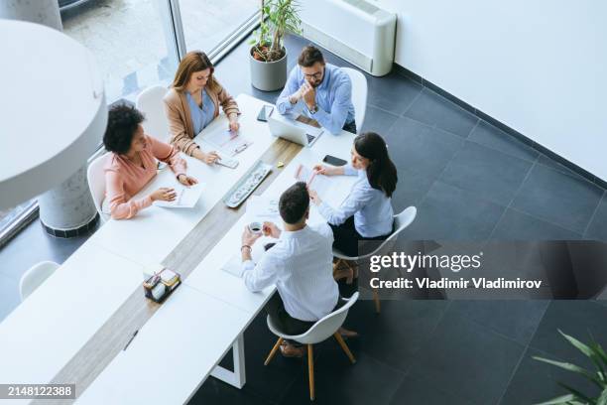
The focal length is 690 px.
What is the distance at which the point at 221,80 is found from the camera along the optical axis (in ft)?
21.6

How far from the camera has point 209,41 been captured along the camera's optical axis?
267 inches

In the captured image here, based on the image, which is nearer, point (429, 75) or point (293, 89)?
point (293, 89)

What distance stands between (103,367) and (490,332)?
2.49 meters

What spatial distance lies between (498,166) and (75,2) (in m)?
3.70

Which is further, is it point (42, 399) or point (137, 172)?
point (137, 172)

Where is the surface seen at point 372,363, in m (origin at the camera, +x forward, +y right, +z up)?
(4.34, 0.43, -1.01)

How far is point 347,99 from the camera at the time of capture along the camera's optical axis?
4699 mm

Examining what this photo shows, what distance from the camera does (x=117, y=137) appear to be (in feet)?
13.1

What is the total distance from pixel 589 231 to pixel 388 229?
1.84 meters

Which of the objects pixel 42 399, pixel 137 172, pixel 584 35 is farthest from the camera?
pixel 584 35

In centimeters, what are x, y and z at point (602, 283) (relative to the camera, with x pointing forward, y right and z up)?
(486, 210, -57)

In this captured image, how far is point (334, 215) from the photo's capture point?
410 cm

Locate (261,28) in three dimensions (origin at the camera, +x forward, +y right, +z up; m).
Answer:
(6.28, -0.38, 1.58)

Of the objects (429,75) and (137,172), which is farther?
(429,75)

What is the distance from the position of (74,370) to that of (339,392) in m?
1.61

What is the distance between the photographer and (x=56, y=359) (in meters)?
3.34

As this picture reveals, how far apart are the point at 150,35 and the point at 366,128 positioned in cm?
210

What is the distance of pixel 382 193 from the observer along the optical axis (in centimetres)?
409

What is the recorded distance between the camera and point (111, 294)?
3656 millimetres

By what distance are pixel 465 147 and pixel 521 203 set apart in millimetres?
757

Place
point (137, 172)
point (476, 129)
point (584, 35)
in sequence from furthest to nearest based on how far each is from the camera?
1. point (476, 129)
2. point (584, 35)
3. point (137, 172)

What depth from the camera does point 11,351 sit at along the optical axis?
334cm
